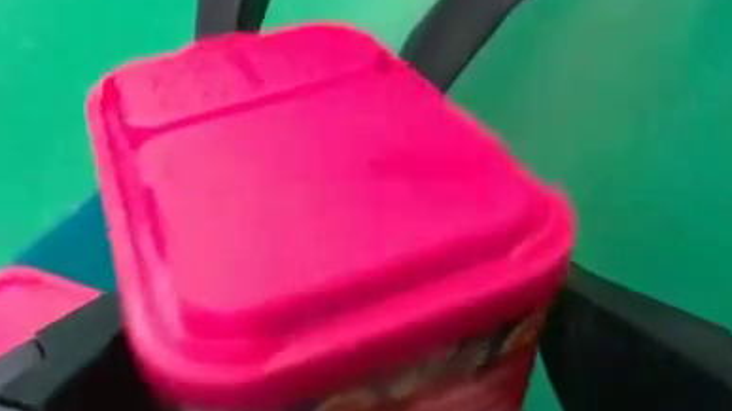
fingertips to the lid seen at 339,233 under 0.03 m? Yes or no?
no
